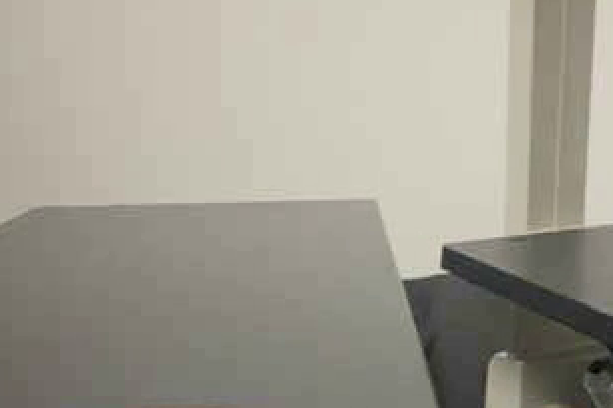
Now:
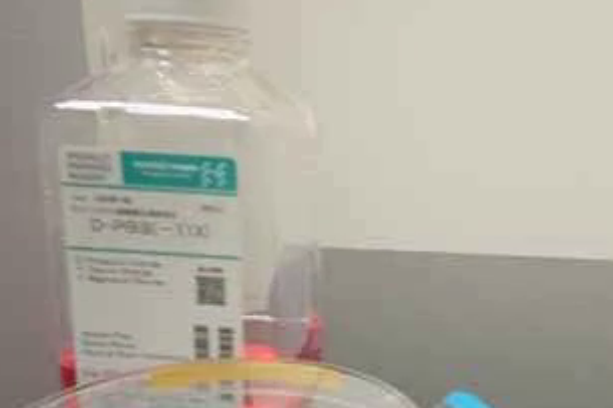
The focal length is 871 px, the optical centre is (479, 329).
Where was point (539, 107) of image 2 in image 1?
[294, 51]
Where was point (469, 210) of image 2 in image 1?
[232, 163]
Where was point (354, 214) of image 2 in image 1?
[106, 175]
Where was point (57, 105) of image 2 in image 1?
out of view
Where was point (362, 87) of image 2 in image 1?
[96, 36]
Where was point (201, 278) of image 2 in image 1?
out of view
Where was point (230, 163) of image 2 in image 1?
out of view
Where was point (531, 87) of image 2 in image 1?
[283, 30]
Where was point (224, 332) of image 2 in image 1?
out of view
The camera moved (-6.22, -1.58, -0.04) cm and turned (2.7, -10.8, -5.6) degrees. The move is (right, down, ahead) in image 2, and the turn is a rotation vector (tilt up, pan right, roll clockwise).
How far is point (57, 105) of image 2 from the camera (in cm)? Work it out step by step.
Same point in image 1: out of view, so can't triangulate
Depth ≈ 27.0 cm
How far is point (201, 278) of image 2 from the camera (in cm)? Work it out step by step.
Same point in image 1: out of view, so can't triangulate
Depth ≈ 27.9 cm
